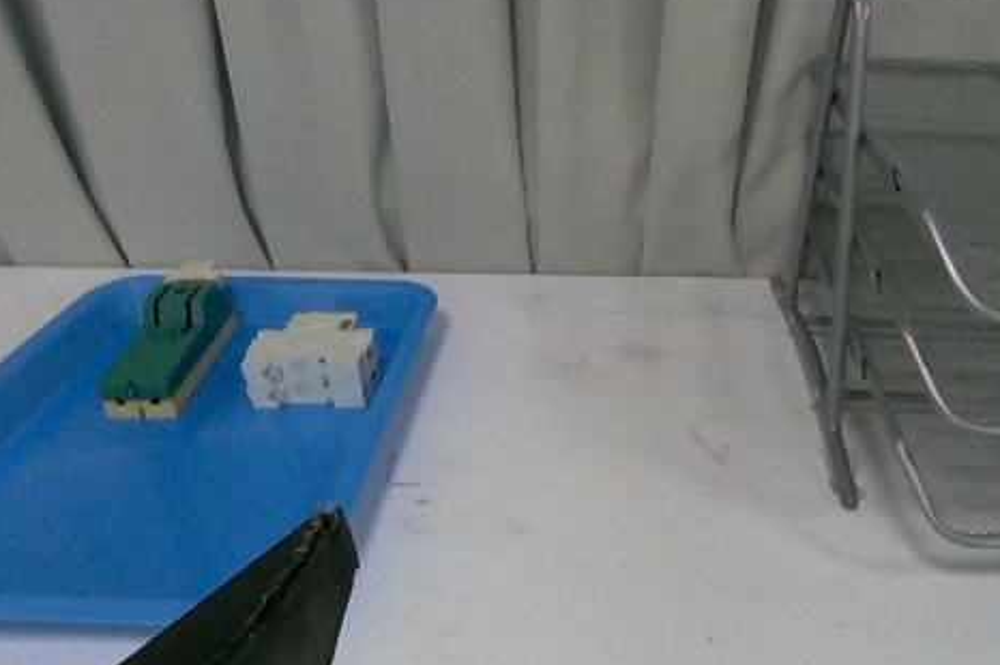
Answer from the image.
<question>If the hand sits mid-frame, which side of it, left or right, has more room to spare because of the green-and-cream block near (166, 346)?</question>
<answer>right</answer>
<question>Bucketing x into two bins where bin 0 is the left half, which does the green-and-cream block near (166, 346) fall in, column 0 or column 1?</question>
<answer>column 0</answer>
